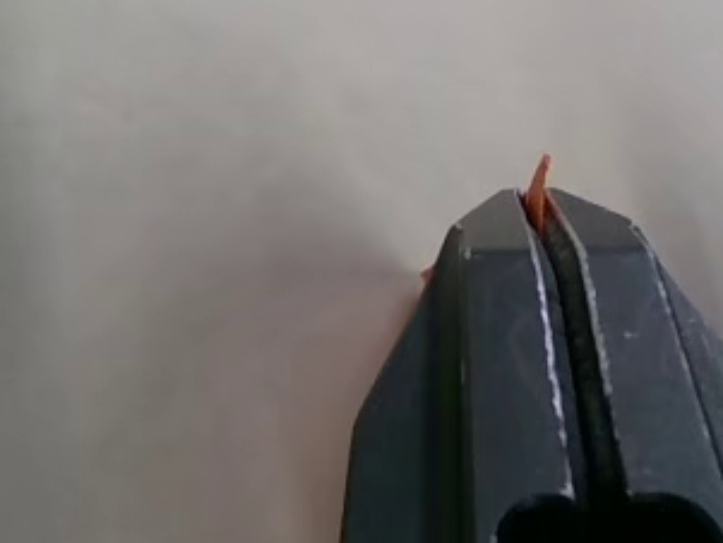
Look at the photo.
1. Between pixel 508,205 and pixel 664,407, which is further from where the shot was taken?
pixel 508,205
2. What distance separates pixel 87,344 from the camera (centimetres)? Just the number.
12.6
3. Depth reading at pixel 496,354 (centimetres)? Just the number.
6.7
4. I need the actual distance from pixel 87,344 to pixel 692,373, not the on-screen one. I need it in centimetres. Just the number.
8.3
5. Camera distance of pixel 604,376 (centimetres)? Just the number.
6.6
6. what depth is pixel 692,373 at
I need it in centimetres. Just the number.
6.7
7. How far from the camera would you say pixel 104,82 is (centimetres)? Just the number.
14.2
